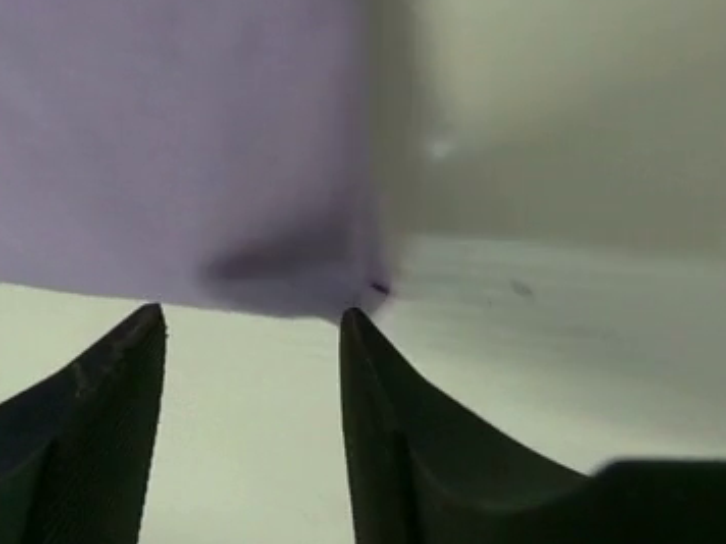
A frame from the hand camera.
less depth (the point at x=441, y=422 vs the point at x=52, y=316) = the point at x=441, y=422
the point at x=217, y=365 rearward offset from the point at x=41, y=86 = 38mm
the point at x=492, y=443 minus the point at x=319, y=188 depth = -70mm
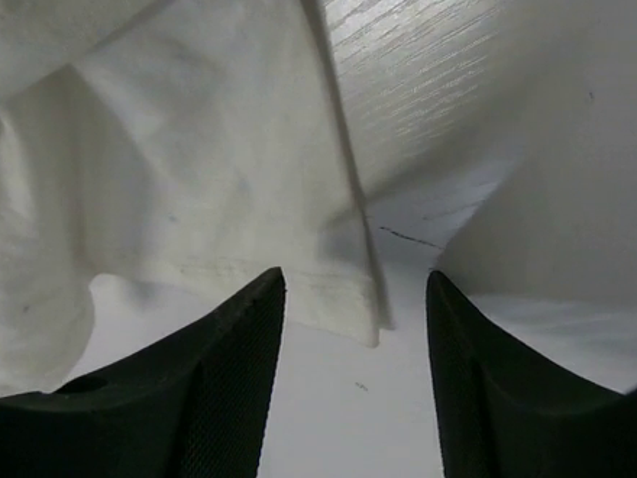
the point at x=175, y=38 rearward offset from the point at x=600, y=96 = 42mm
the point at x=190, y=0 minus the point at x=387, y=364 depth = -48mm
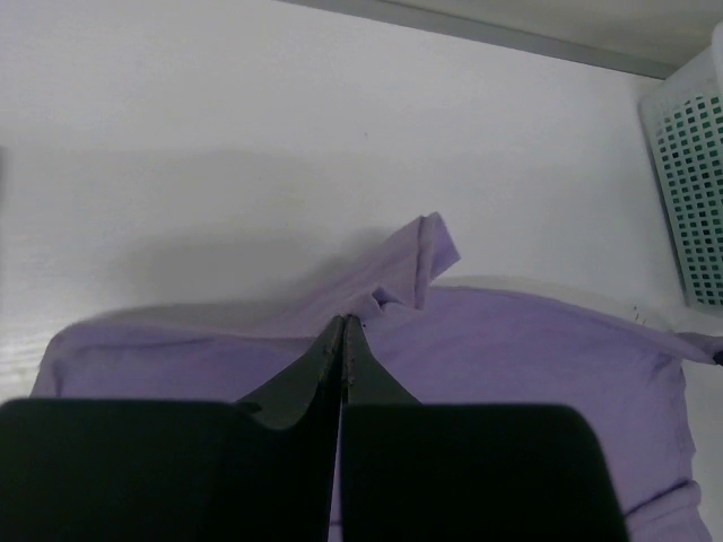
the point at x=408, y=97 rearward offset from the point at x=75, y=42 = 111mm
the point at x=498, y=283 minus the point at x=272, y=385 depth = 328mm
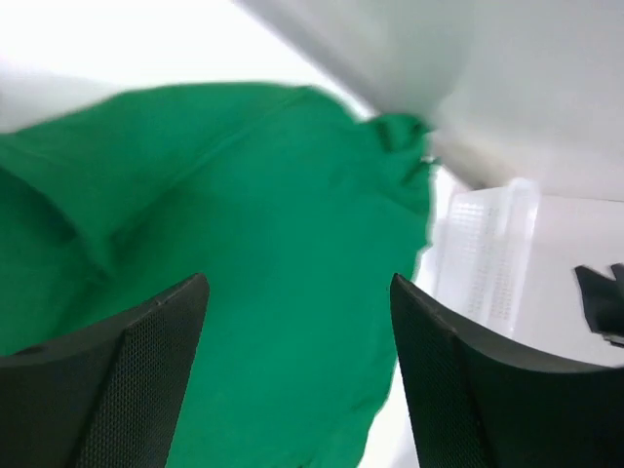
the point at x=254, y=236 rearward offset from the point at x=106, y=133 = 114mm
